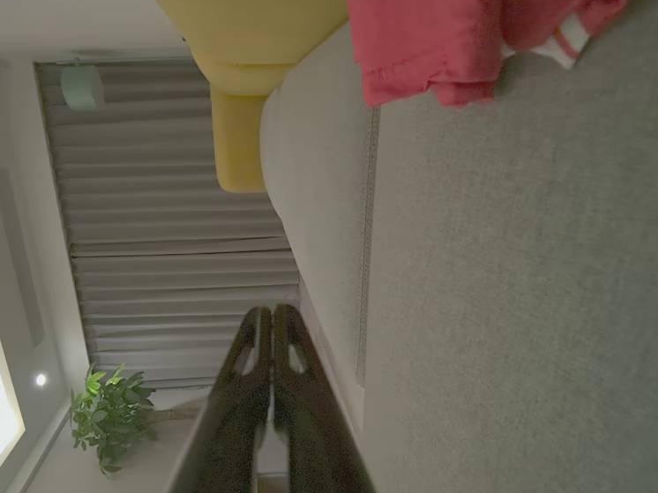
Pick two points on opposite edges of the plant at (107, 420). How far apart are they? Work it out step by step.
Physical span: about 58.0 cm
Edges: (72, 425), (148, 416)
Span in pixels = sqrt((148 - 72)^2 + (425 - 416)^2) = 77 px
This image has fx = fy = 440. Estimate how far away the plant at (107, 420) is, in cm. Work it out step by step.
Depth = focal length * physical span / span in pixels = 440 * 58.0 / 77 = 331.4 cm
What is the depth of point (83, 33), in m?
2.319
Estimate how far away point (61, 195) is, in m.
3.614
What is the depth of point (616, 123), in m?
0.126
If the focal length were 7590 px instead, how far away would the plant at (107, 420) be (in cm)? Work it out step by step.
Depth = focal length * physical span / span in pixels = 7590 * 58.0 / 77 = 5717.1 cm
